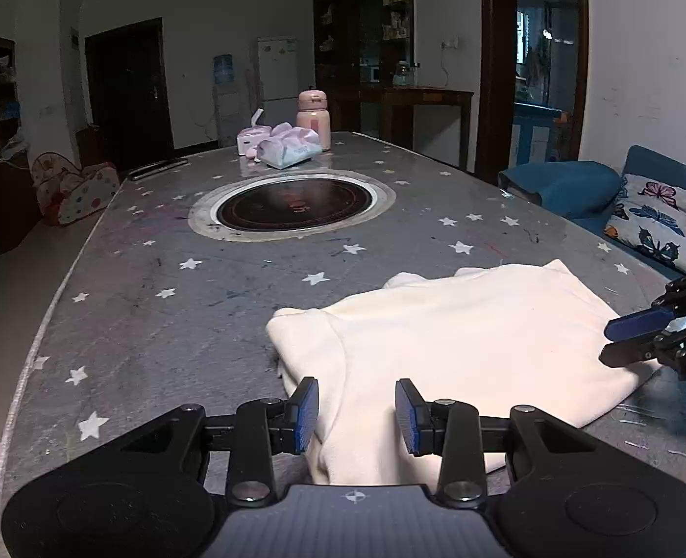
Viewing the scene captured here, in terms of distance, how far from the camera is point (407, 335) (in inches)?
9.20

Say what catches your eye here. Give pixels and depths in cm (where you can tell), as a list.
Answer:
- tissue pack [288,149]: 69.8 cm
- round black hotplate [290,205]: 53.5 cm
- butterfly cushion [674,227]
- pink bottle [312,120]: 78.8 cm
- cream garment [456,349]: 22.2 cm
- grey star-patterned table [168,296]: 32.8 cm

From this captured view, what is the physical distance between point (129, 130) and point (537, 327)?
4871 mm

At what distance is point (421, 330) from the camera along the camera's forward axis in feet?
0.781

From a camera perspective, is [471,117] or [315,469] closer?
[315,469]

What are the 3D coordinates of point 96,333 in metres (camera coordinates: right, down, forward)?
(-0.230, 0.047, 0.280)

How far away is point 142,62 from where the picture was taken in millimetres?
3448

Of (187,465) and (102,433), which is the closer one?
(187,465)

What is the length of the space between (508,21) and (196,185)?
8.230 ft

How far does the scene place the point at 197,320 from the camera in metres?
0.292

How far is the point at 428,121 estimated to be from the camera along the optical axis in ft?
9.230

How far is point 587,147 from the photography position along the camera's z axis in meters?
1.594

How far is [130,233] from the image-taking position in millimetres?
486

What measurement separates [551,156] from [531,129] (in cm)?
47.4

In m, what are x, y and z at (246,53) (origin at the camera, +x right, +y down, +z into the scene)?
(-1.263, -2.914, 3.927)

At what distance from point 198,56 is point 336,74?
1.797 meters

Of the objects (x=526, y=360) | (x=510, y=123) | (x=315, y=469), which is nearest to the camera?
(x=315, y=469)

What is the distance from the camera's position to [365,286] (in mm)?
326
